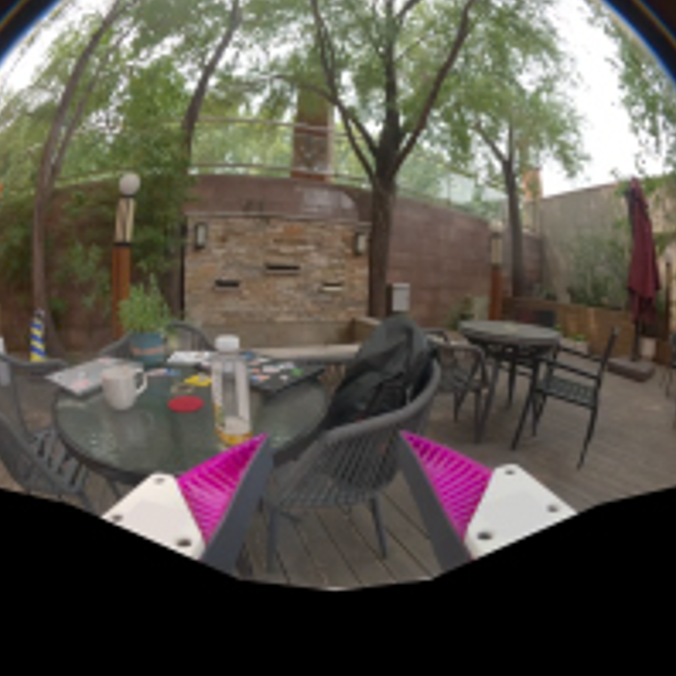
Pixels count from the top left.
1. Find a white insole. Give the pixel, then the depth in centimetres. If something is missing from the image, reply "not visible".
not visible
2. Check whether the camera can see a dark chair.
yes
